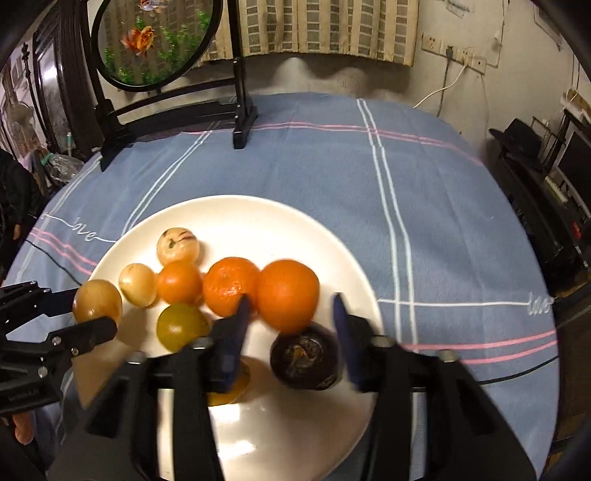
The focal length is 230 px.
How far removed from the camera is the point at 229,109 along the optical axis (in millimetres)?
347

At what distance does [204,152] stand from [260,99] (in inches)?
9.65

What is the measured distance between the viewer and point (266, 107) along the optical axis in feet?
1.405

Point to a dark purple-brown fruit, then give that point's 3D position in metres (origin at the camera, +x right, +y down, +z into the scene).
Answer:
(305, 355), at (0.007, 0.067, 0.122)

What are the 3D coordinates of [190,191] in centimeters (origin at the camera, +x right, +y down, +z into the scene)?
(-13.5, -6.7, 27.2)

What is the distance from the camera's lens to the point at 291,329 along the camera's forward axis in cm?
13.3

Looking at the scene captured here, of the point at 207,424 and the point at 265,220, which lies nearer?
the point at 207,424

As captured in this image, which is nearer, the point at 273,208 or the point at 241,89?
the point at 273,208

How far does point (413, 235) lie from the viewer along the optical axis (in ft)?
0.650

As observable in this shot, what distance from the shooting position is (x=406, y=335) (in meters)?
0.146

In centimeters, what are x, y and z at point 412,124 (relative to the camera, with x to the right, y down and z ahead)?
(22.9, -22.7, 35.0)

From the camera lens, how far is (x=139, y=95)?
2.808 ft

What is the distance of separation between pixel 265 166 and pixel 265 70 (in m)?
0.807

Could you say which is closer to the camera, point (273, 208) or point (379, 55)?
point (273, 208)

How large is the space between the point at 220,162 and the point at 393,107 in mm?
385

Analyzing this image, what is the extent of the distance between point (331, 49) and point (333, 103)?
476 mm

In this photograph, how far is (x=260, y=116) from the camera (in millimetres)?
402

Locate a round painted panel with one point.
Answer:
[155,41]

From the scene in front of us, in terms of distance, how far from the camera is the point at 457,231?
19.7 cm
